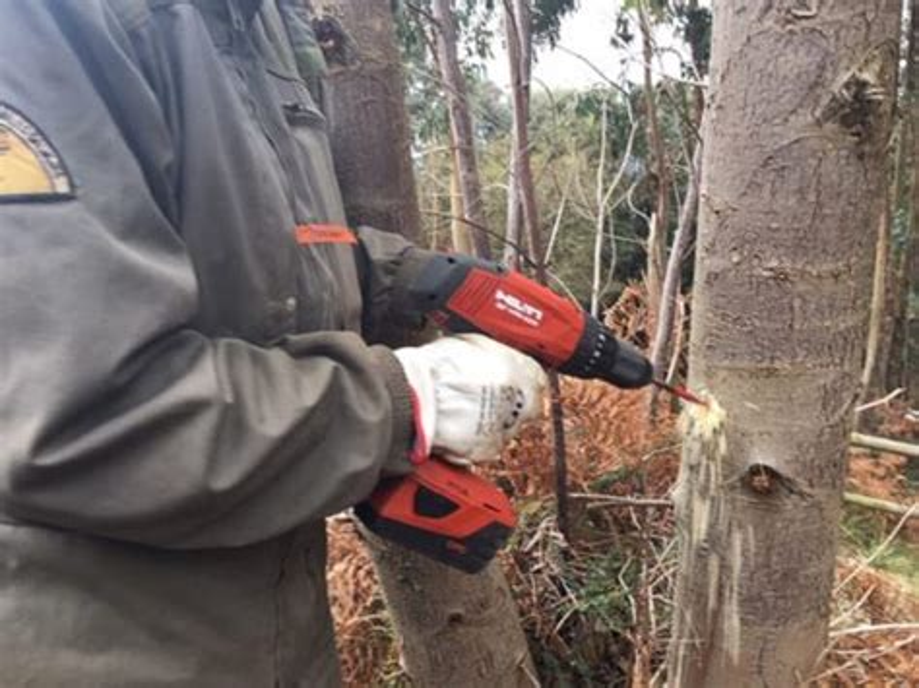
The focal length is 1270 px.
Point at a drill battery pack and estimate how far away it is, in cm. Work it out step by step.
Pixel: (443, 514)
Opposite edges: (359, 504), (512, 530)
Span in pixels = √((512 − 359)² + (530 − 504)²) = 155 px
Physical span ≈ 12.4 cm
Distance from the camera = focal length × physical span / span in pixels = 1270 × 12.4 / 155 = 101.6 cm
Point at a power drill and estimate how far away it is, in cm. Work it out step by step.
Pixel: (526, 328)
Opposite edges: (425, 553), (538, 285)
Span in pixels = √((538 − 425)² + (553 − 285)²) = 291 px
Physical span ≈ 24.5 cm
Distance from the camera = focal length × physical span / span in pixels = 1270 × 24.5 / 291 = 106.9 cm
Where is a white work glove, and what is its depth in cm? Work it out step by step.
Pixel: (470, 396)
Opposite edges: (415, 409), (545, 378)
Span in pixels = √((545 − 415)² + (409 − 378)²) = 134 px
Physical span ≈ 10.4 cm
Distance from the camera = focal length × physical span / span in pixels = 1270 × 10.4 / 134 = 98.6 cm
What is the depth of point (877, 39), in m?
0.956
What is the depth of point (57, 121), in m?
0.809
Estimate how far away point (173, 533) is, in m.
0.873
